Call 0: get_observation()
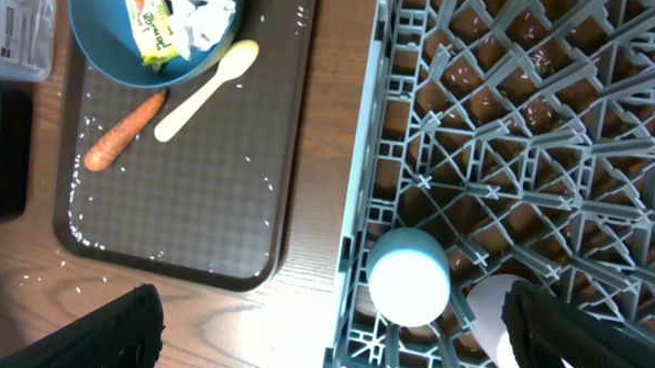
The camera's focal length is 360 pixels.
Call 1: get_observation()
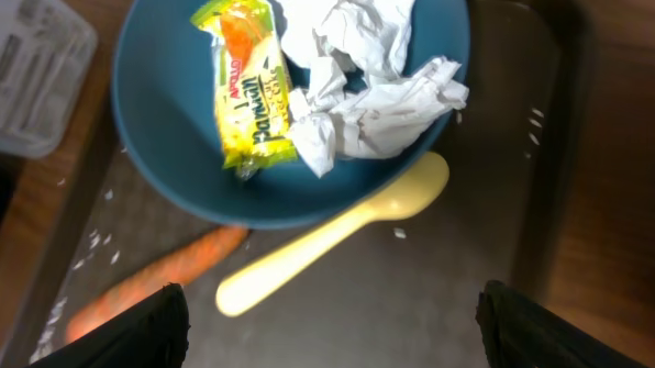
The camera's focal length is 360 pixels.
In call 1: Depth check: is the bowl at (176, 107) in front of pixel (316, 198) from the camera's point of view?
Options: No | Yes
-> No
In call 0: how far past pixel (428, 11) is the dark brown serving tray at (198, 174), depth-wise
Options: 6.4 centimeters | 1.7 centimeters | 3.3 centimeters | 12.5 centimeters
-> 6.4 centimeters
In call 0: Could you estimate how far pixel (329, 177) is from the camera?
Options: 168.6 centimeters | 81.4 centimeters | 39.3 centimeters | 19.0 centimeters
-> 39.3 centimeters
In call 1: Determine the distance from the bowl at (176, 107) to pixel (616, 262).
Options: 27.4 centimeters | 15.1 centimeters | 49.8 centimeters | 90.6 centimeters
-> 27.4 centimeters
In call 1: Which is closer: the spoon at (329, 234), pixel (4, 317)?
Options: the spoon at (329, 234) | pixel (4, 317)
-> the spoon at (329, 234)
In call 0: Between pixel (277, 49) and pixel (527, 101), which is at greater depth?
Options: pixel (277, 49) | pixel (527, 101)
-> pixel (277, 49)
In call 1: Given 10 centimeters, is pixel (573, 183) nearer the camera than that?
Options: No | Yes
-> No
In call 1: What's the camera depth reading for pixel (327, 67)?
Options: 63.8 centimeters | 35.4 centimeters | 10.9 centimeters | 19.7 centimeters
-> 19.7 centimeters
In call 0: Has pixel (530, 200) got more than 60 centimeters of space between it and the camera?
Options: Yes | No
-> No
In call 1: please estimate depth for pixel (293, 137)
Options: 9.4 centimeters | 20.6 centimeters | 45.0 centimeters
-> 20.6 centimeters
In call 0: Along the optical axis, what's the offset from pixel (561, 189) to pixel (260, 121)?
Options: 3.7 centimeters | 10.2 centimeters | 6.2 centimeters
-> 6.2 centimeters
